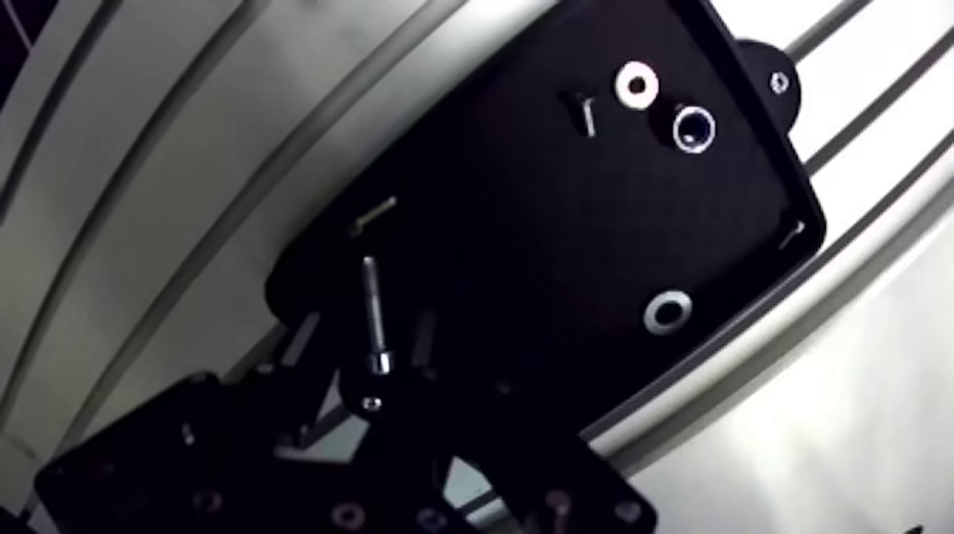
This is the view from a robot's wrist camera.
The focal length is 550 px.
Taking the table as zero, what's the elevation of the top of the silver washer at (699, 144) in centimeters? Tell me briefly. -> It reaches 1.6 centimeters.
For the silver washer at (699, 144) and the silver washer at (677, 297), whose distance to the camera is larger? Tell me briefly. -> The silver washer at (677, 297), I'd say.
